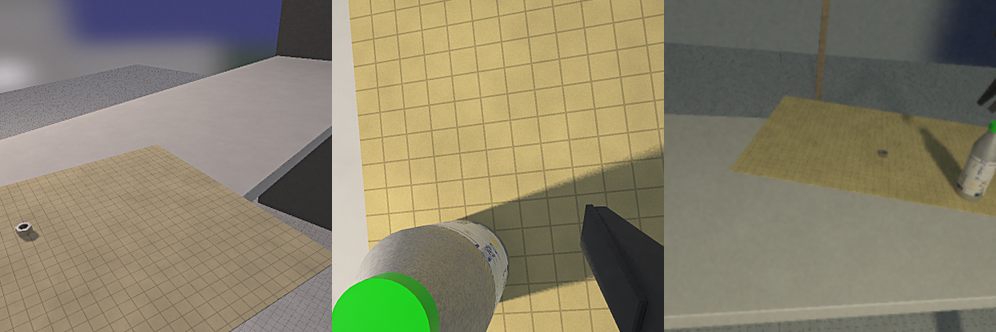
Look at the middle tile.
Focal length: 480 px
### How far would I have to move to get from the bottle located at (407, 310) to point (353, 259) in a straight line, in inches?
approx 7.2 in

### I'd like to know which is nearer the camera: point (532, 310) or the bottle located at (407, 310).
The bottle located at (407, 310) is closest.

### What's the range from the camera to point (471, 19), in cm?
Somewhere near 30.5 cm.

